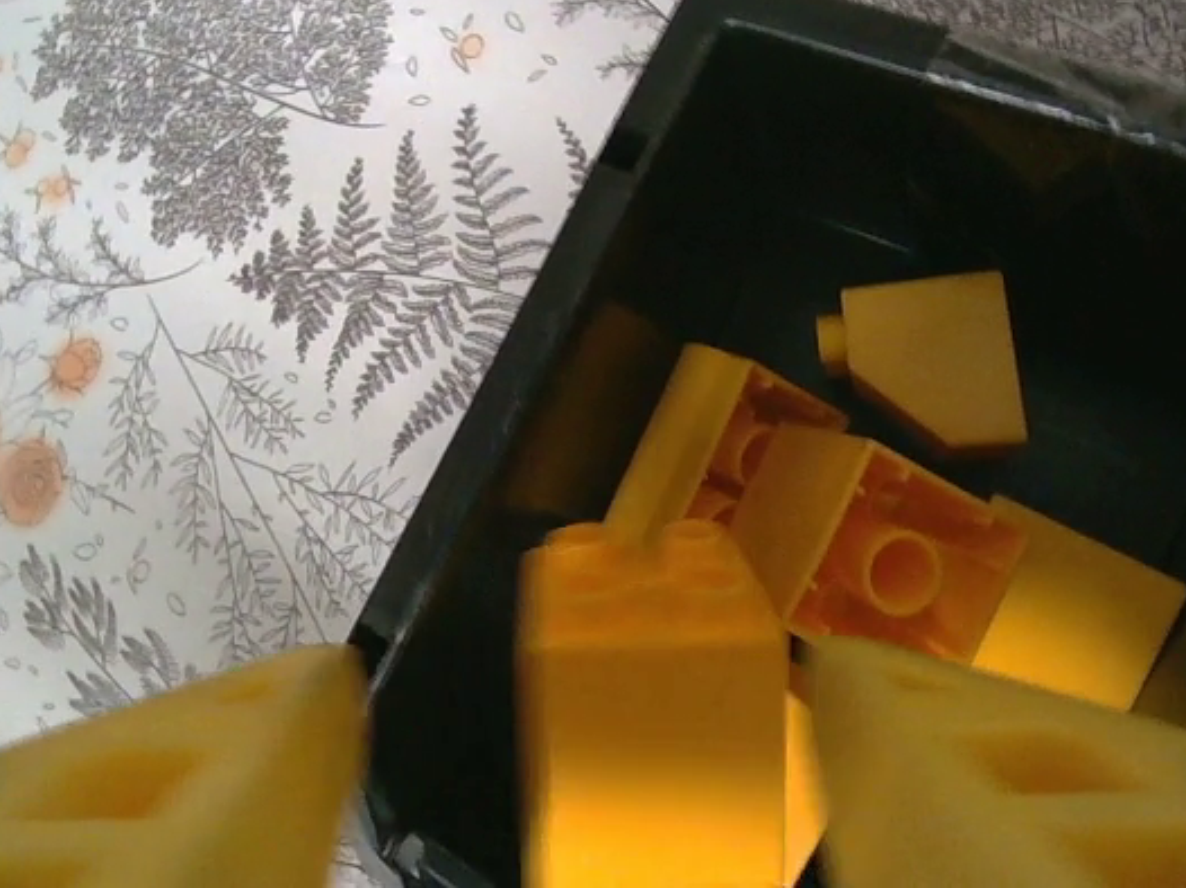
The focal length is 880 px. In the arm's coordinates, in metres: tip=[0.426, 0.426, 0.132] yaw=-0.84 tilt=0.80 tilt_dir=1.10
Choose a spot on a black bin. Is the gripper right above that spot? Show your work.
Black bin: pixel (792, 122)
Where the gripper would land: (601, 677)
Offset right in the image ≈ 0.024 m
Offset up in the image ≈ 0.088 m
Image right, in the arm's axes = (cos(yaw), sin(yaw)) = (cos(-0.84), sin(-0.84)) = (0.667, -0.745)
Image up, in the arm's axes = (-sin(yaw), cos(yaw)) = (0.745, 0.667)
Move = offset right × image right + offset up × image up = 0.024 × (0.667, -0.745) + 0.088 × (0.745, 0.667) = (0.082, 0.041) m
New position = tip + move = (0.426, 0.426) + (0.082, 0.041) = (0.508, 0.467) m
Length of the move = √(0.082² + 0.041²) = 0.092 m
Lined up (within 0.02 m)? 0.092 ≥ 0.02, so no
